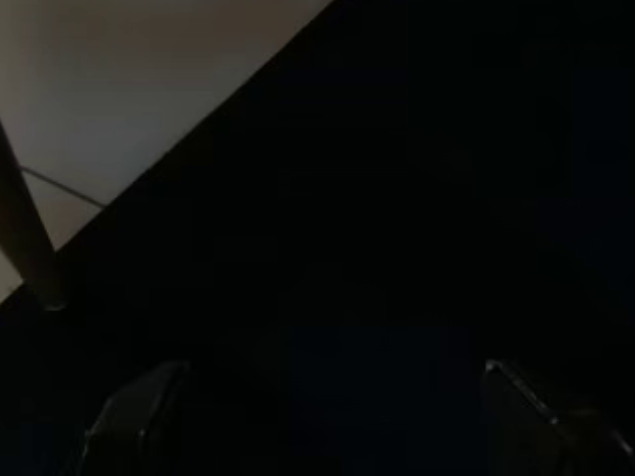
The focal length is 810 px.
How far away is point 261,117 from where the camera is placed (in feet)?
2.176

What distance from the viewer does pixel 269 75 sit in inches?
26.44

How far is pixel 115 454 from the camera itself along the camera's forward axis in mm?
80

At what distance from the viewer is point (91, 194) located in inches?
25.63

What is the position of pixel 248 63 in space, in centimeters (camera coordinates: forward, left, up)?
(67.4, 5.7, 14.3)

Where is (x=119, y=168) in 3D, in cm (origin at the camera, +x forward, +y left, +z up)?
(65.6, 16.2, 5.6)

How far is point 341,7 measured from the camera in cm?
68.2

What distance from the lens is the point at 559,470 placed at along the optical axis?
0.274ft

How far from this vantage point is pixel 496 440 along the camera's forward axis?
0.106 m

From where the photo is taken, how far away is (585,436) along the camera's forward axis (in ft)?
0.274

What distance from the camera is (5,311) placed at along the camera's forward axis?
633 mm
